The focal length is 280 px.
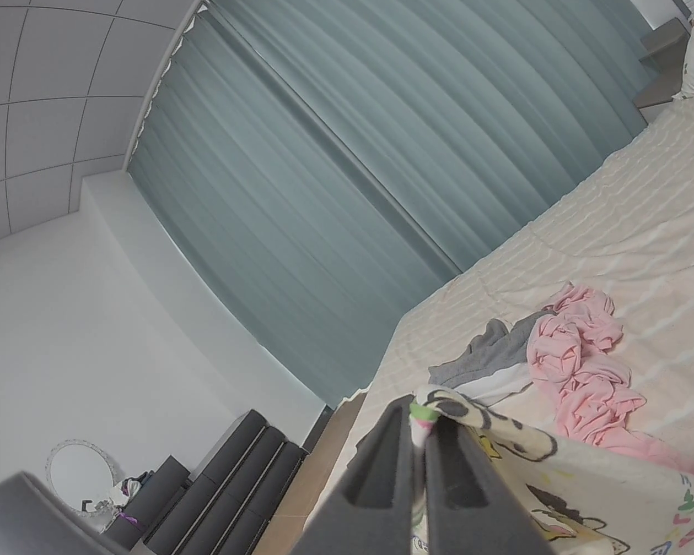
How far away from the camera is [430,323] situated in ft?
3.49

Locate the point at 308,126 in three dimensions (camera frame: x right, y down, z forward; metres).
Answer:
(-0.242, -0.832, 1.482)

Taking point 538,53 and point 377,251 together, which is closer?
point 538,53

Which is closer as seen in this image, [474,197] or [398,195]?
[474,197]

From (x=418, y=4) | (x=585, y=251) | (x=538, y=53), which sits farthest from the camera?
(x=418, y=4)

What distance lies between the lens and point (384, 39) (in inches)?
44.54

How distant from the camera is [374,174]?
144.6 centimetres

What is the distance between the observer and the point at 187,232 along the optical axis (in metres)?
2.24

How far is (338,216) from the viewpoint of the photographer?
5.356 feet

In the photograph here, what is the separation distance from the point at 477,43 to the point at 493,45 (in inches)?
2.96

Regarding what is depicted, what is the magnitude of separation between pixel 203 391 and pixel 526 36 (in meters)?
3.14

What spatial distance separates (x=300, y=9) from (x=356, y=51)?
47.0 centimetres

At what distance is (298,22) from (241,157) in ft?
2.92

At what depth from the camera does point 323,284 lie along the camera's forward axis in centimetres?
188.4

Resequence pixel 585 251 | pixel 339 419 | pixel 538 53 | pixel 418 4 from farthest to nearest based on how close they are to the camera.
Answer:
pixel 339 419
pixel 418 4
pixel 538 53
pixel 585 251

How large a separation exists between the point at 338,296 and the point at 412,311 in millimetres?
623

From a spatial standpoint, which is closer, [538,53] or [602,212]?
[602,212]

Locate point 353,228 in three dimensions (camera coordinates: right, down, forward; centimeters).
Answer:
(3.1, -28.0, 162.5)

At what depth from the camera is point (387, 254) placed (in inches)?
63.10

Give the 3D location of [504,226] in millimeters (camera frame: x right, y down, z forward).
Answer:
(782, -253, 1268)

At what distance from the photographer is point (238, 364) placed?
7.152 ft

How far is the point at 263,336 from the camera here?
91.81 inches

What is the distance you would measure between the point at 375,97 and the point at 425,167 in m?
0.45
